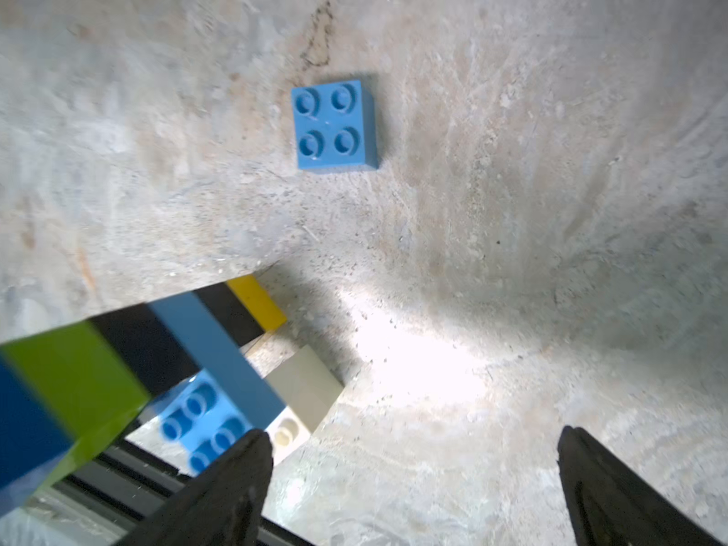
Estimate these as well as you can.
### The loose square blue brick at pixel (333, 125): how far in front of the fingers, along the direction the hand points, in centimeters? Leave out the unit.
8.0

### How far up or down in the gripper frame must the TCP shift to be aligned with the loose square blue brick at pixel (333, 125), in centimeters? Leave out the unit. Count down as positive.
-8.1

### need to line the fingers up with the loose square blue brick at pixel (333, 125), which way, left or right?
left

